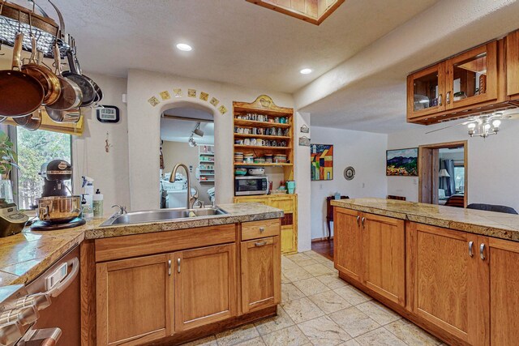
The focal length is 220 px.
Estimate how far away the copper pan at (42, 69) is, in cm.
121.4
